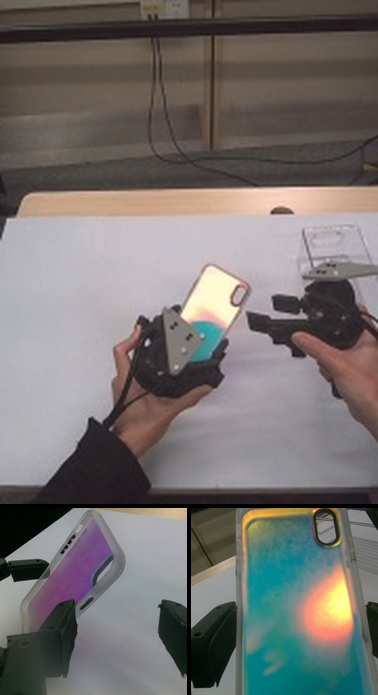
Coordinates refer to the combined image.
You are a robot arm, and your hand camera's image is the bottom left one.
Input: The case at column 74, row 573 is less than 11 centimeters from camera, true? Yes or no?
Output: No.
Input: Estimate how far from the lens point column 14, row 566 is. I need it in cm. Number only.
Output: 17.7
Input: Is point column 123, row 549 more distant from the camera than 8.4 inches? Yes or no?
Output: Yes.
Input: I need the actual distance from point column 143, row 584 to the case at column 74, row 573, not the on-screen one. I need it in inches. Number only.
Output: 6.0
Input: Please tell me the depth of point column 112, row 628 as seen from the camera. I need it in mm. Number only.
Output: 238
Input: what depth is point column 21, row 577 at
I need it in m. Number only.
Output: 0.188
